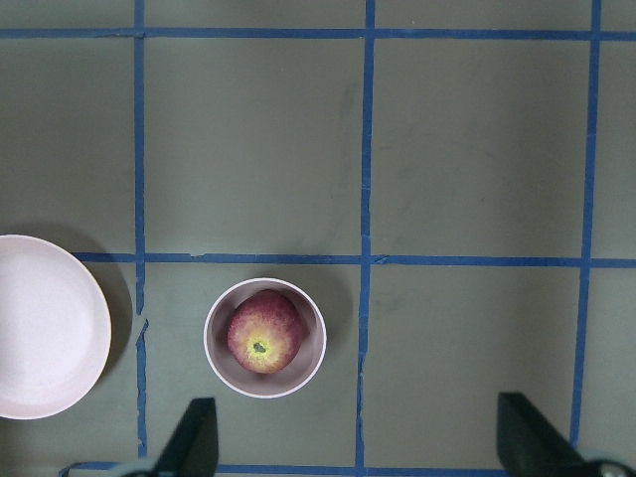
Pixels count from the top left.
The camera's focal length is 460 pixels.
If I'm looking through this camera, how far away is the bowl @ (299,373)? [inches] around 18.7in
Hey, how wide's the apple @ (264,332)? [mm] around 75mm
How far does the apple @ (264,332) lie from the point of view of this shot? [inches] around 17.1in
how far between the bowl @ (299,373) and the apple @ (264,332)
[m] around 0.072m
